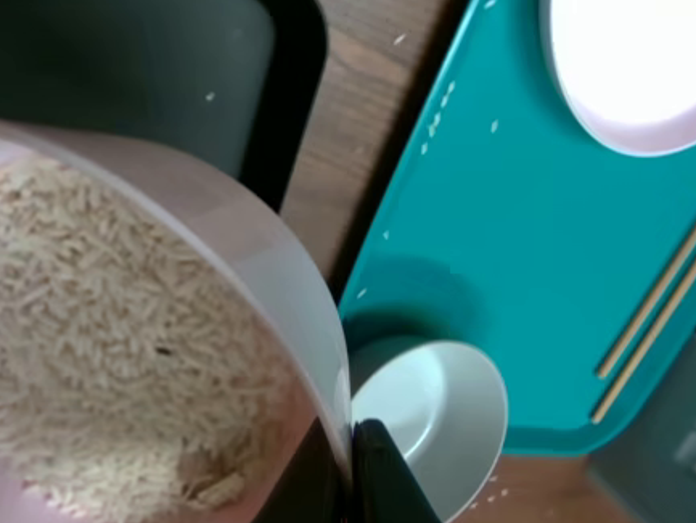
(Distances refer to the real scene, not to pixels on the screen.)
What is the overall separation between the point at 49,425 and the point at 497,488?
1.272ft

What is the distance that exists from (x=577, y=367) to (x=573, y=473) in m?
0.14

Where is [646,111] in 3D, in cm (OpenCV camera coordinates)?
(17.4, -8.7, 30.0)

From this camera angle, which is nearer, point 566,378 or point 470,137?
point 470,137

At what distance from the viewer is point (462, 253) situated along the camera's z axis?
0.30 meters

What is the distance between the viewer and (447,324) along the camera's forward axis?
326mm

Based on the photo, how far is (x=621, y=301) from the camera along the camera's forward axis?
0.38 meters

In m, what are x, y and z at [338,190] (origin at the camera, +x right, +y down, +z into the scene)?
(-0.005, -0.035, 0.261)

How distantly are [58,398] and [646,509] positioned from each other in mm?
458

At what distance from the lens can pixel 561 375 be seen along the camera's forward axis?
1.287 ft

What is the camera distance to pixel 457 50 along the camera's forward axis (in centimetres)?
24.3

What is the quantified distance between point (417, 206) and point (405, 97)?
0.06 m

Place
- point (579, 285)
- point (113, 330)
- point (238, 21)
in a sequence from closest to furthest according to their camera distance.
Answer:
point (113, 330), point (238, 21), point (579, 285)

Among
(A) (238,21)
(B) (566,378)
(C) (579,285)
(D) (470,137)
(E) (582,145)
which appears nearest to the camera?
(A) (238,21)

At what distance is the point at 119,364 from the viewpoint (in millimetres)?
131

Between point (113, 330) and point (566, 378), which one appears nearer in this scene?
point (113, 330)

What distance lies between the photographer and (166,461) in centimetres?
13.5

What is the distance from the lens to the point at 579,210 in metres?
0.32

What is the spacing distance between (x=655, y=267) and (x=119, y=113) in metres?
0.36

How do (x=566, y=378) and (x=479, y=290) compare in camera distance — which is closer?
(x=479, y=290)

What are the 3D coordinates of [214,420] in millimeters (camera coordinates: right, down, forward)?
(-34, 40, 132)

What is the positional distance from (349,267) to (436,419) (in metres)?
0.13

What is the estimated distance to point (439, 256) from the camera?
300 mm
